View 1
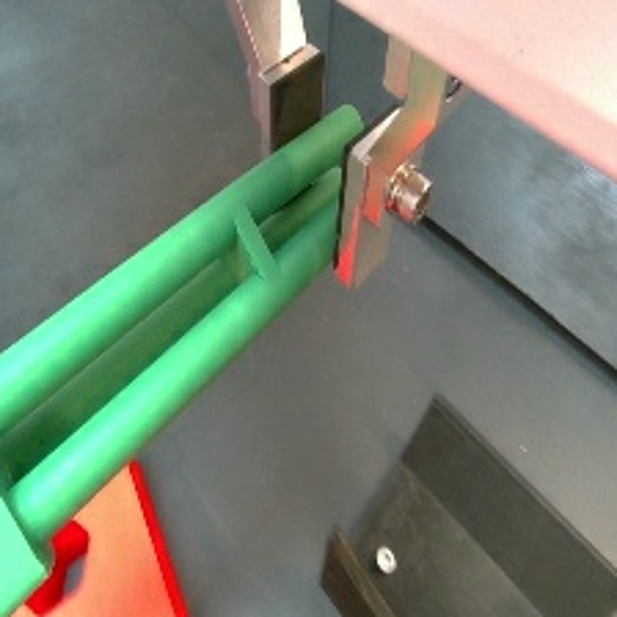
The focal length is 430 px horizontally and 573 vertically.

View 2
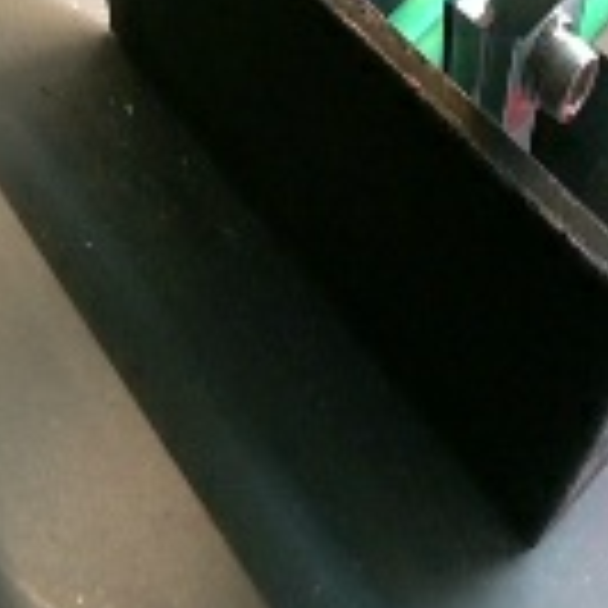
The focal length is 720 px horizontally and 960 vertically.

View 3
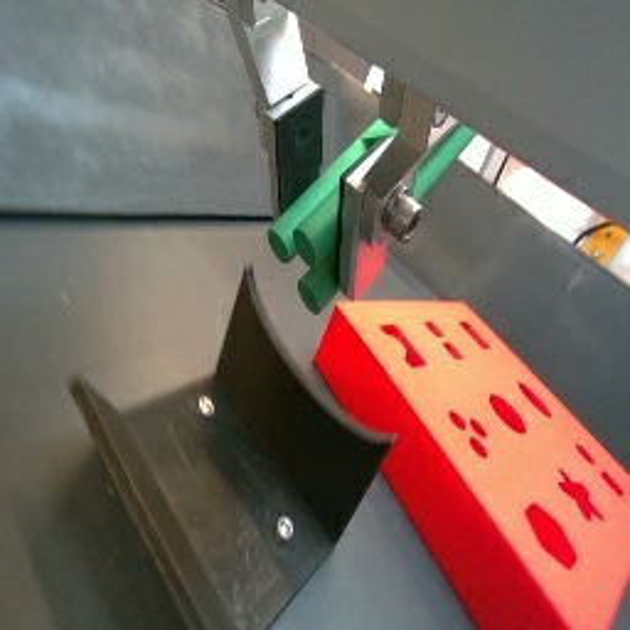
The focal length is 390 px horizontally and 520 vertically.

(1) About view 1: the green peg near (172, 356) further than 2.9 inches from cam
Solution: yes
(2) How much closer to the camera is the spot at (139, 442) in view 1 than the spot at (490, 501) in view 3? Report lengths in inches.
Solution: 5.0 inches
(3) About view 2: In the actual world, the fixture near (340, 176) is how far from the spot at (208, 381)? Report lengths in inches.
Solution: around 1.3 inches
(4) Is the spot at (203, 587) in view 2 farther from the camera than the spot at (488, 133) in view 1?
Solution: no
